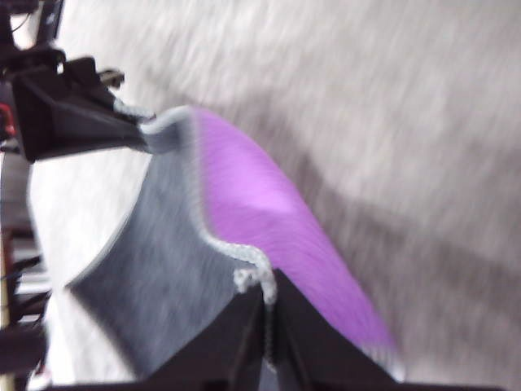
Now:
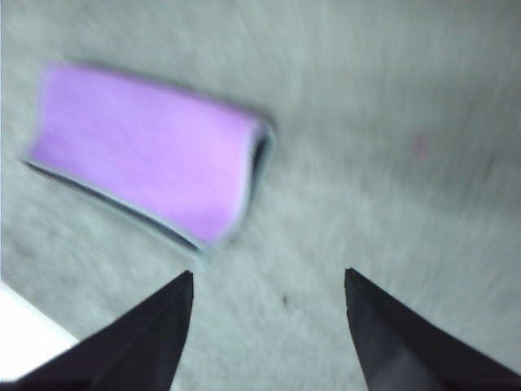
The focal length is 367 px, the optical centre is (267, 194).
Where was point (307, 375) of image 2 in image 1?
out of view
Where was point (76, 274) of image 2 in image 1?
out of view
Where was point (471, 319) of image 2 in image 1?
out of view
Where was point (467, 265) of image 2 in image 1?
out of view
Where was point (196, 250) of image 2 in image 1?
out of view
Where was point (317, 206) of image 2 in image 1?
out of view
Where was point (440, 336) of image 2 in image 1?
on the gripper
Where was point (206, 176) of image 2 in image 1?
out of view
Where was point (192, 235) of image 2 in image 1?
out of view
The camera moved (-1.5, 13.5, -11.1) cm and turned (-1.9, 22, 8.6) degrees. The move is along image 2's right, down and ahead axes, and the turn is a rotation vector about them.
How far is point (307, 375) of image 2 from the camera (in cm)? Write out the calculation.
Match in image 1: out of view, so can't triangulate
Estimated depth ~ 24.0 cm
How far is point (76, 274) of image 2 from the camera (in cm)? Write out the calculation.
Match in image 1: out of view, so can't triangulate
Estimated depth ~ 35.0 cm
